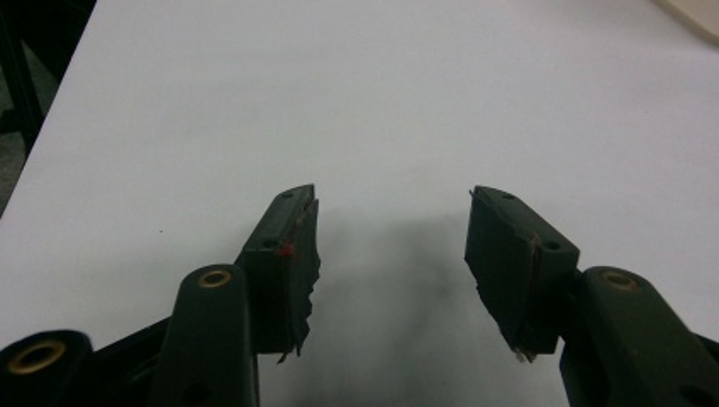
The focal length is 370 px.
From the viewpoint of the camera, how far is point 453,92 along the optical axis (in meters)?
0.171

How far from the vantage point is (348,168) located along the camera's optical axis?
147 mm

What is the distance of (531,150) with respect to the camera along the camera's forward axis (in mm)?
150

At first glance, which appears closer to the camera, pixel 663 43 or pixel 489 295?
pixel 489 295

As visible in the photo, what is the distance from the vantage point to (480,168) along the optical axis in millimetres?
146

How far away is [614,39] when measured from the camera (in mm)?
192

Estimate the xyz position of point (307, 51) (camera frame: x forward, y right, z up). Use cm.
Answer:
(19.0, -2.7, 7.9)

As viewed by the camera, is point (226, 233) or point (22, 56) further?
point (22, 56)

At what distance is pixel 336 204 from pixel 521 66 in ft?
0.391

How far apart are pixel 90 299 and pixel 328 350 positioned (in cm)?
8.0

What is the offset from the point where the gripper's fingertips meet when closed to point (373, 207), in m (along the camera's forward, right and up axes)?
(0.023, -0.004, 0.006)

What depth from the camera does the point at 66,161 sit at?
0.495 feet

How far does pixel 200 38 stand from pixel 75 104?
0.069 m

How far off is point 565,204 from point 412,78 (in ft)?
0.291

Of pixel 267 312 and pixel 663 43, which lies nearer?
pixel 267 312

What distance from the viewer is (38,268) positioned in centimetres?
12.5

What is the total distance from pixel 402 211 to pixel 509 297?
0.061 metres

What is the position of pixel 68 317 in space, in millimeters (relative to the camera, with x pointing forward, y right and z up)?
(115, -92, -36)

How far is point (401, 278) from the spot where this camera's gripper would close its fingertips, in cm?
1.9

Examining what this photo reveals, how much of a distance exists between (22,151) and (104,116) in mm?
1285

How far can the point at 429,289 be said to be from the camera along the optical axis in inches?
4.67

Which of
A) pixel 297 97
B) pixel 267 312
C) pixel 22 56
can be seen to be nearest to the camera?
pixel 267 312

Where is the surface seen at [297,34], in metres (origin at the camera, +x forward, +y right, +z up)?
(0.198, -0.034, 0.091)

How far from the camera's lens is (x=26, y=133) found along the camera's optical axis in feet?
3.432

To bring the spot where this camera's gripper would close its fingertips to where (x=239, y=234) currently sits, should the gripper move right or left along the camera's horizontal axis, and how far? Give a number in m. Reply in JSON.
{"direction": "left", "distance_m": 0.052}

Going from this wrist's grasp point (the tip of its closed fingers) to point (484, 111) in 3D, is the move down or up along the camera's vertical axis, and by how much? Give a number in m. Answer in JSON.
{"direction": "up", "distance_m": 0.049}

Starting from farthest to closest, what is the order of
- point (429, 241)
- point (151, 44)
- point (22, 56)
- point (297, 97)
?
point (22, 56) → point (151, 44) → point (297, 97) → point (429, 241)
